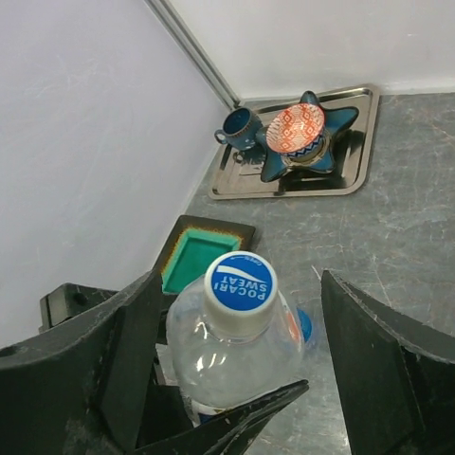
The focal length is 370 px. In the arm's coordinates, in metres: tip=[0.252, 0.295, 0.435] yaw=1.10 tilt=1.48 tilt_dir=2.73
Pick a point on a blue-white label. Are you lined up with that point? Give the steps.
Blue-white label: at (241, 280)
Where the gripper would land if it went straight down: (241, 279)
Gap right in the picture ≈ 0.001 m
Gap up in the picture ≈ 0.000 m
Picture right, in the arm's axes = (cos(yaw), sin(yaw)) = (cos(1.10), sin(1.10)) = (0.454, 0.891)
Picture up, in the arm's axes = (-sin(yaw), cos(yaw)) = (-0.891, 0.454)
Move = gap right * picture right + gap up * picture up = 0.001 * (0.454, 0.891) + 0.000 * (-0.891, 0.454) = (0.000, 0.001) m
New position = tip + move = (0.252, 0.295) + (0.000, 0.001) = (0.252, 0.296) m
Distance to move = sqrt(0.000^2 + 0.001^2) = 0.001 m
Lined up (within 0.02 m)? 0.001 < 0.02, so yes
